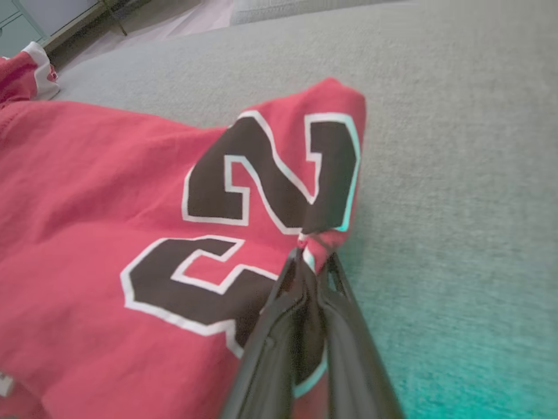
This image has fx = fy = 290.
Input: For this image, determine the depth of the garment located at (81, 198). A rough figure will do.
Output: around 14 centimetres
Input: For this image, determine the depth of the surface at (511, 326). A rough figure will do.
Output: around 8 centimetres
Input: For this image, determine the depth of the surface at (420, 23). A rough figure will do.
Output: around 21 centimetres
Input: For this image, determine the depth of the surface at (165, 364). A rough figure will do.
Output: around 8 centimetres
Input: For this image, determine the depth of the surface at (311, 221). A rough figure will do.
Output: around 9 centimetres
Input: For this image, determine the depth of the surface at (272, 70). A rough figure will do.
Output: around 22 centimetres
